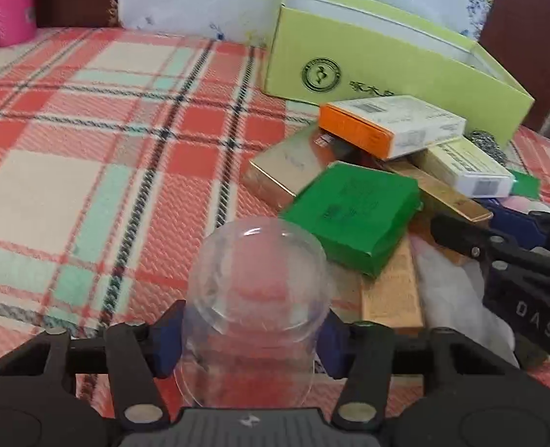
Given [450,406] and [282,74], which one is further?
[282,74]

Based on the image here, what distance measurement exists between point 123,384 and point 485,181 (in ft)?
0.85

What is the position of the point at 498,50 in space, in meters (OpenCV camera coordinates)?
(0.334, -0.251, 0.415)

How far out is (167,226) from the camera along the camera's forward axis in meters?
0.21

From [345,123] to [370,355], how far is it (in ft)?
0.63

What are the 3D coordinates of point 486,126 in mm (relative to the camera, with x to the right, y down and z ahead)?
(229, -102, 331)

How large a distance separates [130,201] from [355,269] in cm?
13.9

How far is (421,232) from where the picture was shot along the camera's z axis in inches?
8.26

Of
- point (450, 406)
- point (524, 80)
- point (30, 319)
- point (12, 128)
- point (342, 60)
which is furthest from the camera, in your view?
point (524, 80)

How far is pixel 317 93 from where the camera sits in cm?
31.9

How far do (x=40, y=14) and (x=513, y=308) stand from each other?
0.58m

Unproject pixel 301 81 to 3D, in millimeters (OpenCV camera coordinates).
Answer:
(25, -128, 309)

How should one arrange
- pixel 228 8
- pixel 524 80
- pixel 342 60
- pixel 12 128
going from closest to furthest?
pixel 12 128 < pixel 342 60 < pixel 228 8 < pixel 524 80

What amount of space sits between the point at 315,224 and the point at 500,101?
26.8 centimetres

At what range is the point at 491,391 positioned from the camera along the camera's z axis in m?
0.06

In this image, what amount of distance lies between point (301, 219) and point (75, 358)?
0.471ft

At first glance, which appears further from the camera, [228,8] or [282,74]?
[228,8]

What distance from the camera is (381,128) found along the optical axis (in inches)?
8.83

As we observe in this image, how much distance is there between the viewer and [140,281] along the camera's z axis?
178mm

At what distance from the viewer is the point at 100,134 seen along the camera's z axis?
0.24m

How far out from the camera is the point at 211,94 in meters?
0.31

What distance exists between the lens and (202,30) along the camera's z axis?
414mm

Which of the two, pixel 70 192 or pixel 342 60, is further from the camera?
pixel 342 60
